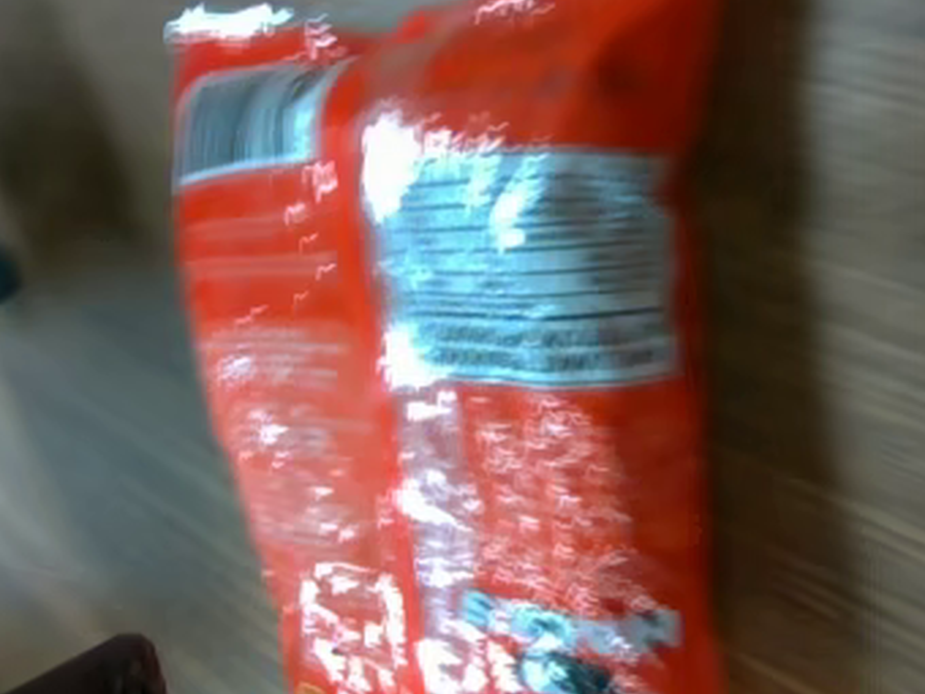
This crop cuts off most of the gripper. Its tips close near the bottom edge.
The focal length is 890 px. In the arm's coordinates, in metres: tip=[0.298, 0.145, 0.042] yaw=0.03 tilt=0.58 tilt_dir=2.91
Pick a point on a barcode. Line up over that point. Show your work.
Barcode: at (251, 110)
Going straight down, the gripper lands at: (778, 495)
Error right in the image ≈ -0.079 m
Error up in the image ≈ 0.058 m
Image right, in the arm's axes = (cos(yaw), sin(yaw)) = (cos(0.03), sin(0.03)) = (1.000, 0.030)
Image up, in the arm's axes = (-sin(yaw), cos(yaw)) = (-0.030, 1.000)
Move = error right × image right + error up × image up = -0.079 × (1.000, 0.030) + 0.058 × (-0.030, 1.000) = (-0.081, 0.056) m
New position = tip + move = (0.298, 0.145) + (-0.081, 0.056) = (0.217, 0.201) m
Distance to move = √((-0.081)² + 0.056²) = 0.098 m
Lined up before moving (within 0.02 m)? 0.098 ≥ 0.02, so no
